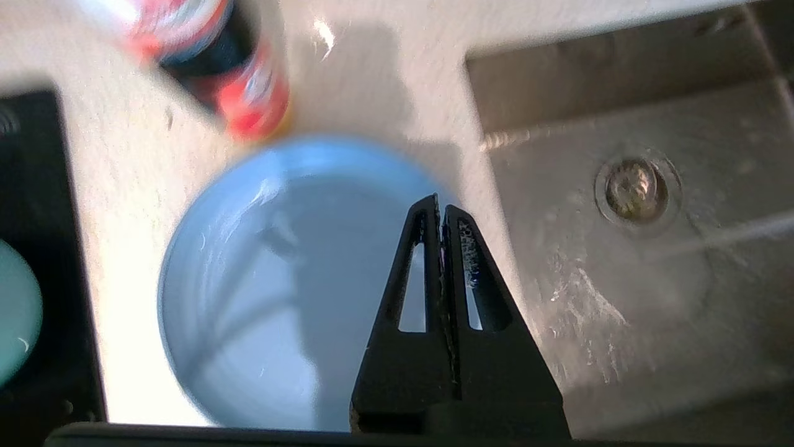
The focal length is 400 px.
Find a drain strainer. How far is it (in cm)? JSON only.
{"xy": [637, 185], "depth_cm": 30.5}
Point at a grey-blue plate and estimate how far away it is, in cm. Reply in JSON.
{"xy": [280, 256], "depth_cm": 27.0}
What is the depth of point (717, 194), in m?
0.307
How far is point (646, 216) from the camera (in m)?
0.300
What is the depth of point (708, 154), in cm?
31.3
